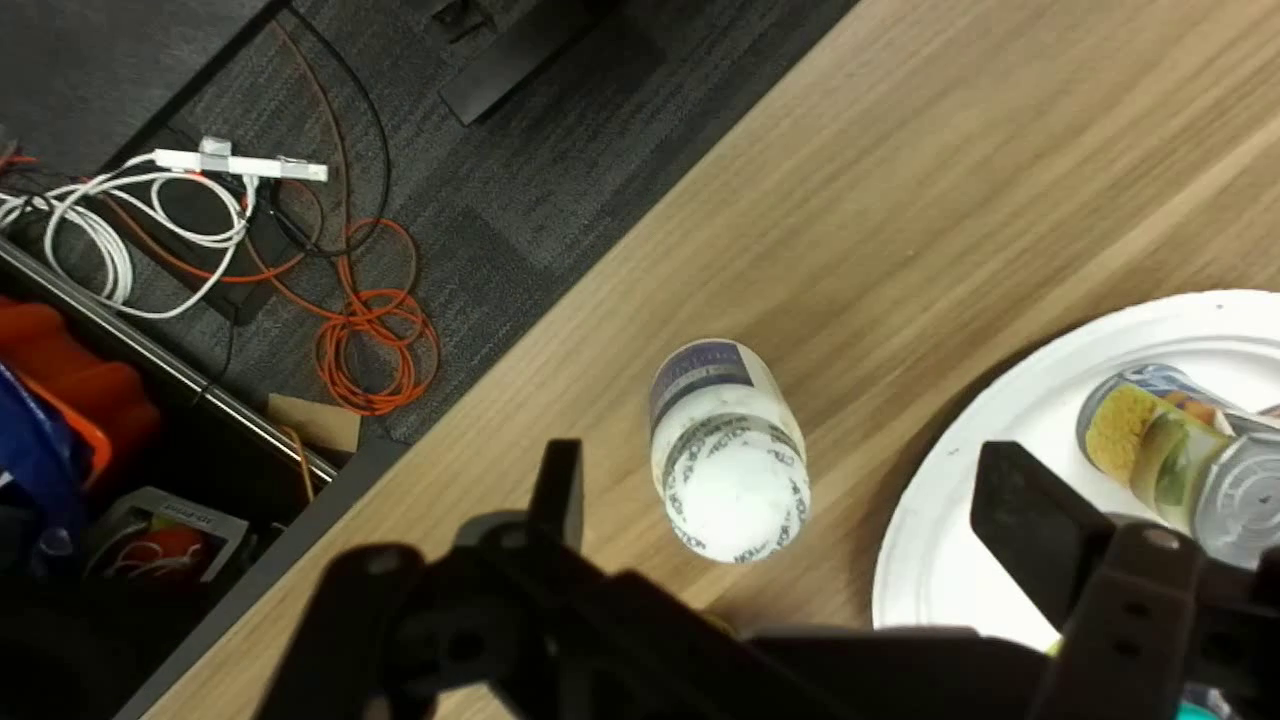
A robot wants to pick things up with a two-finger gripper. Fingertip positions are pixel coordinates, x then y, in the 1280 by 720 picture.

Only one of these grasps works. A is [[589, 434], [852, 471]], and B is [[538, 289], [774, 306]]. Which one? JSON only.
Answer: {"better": "A", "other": "misses"}

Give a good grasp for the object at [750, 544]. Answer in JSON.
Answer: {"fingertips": [[623, 468], [833, 423]]}

